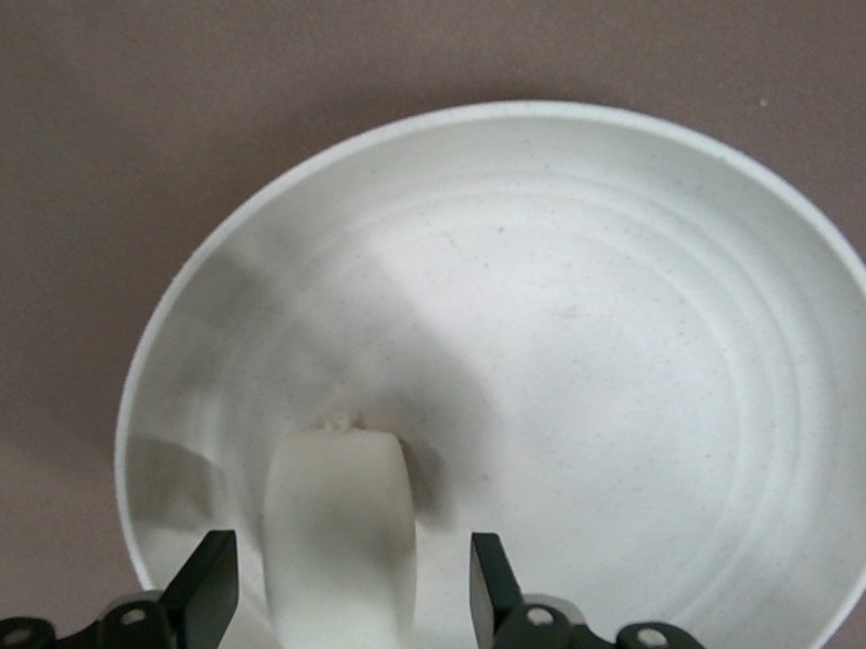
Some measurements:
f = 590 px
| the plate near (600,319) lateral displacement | right by 2.6 in |
